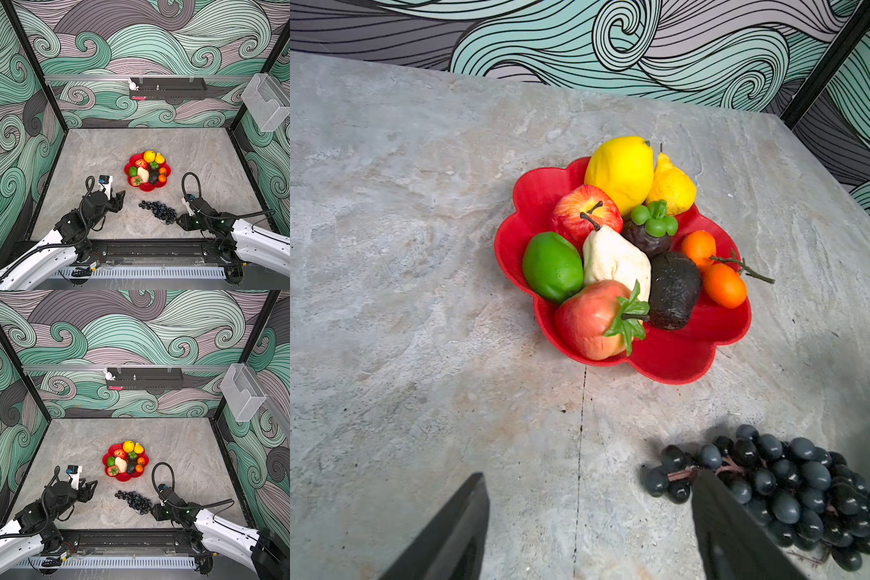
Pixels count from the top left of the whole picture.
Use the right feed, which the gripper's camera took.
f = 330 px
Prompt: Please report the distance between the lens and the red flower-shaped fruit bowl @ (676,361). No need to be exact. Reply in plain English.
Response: The red flower-shaped fruit bowl @ (676,361) sits 28cm from the camera.

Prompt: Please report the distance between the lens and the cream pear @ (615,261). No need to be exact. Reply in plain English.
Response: The cream pear @ (615,261) sits 27cm from the camera.

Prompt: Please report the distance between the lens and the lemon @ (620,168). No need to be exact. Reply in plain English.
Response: The lemon @ (620,168) sits 32cm from the camera.

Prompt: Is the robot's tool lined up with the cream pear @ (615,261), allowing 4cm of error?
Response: yes

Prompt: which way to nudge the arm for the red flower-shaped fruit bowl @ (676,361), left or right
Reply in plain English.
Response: To reach the red flower-shaped fruit bowl @ (676,361), the hand has to go right.

